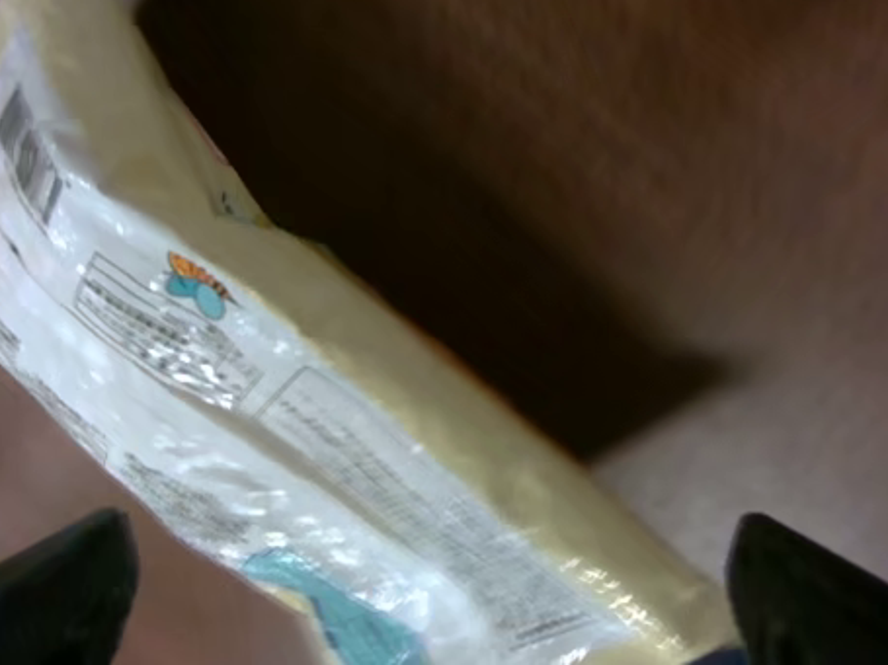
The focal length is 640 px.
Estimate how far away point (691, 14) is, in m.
0.124
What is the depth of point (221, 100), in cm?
16.3
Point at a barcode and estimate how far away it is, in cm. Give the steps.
Location: (34, 170)
Edges: (5, 108), (52, 209)
Size in the image = √((52 - 5)² + (209 - 108)²) = 111 px
Actual size ≈ 2.2 cm
Distance = focal length · actual size / size in the image = 640 · 2.2 / 111 = 12.7 cm
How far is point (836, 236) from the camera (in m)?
0.131
